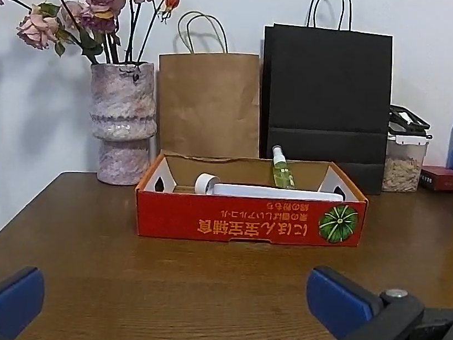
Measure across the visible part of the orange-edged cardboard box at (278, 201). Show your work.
Real size ≈ 32.8 cm
Edges: (136, 194), (366, 206)
Size in the image = √((366 − 136)² + (206 − 194)²) = 230 px
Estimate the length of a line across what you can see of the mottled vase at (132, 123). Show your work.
Real size ≈ 12.5 cm
Edges: (92, 124), (156, 123)
Size in the image = √((156 − 92)² + (124 − 123)²) = 64 px
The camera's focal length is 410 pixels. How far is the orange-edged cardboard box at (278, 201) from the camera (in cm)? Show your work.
Distance from the camera = focal length × real size ÷ size in the image = 410 × 32.8 ÷ 230 = 58.5 cm
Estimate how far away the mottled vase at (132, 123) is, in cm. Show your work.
Distance from the camera = focal length × real size ÷ size in the image = 410 × 12.5 ÷ 64 = 80.1 cm
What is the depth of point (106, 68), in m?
0.75
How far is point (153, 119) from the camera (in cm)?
82.2
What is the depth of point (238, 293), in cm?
45.1
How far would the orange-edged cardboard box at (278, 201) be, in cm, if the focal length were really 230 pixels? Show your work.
Distance from the camera = focal length × real size ÷ size in the image = 230 × 32.8 ÷ 230 = 32.8 cm
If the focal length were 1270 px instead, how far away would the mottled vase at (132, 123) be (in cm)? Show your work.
Distance from the camera = focal length × real size ÷ size in the image = 1270 × 12.5 ÷ 64 = 248.0 cm
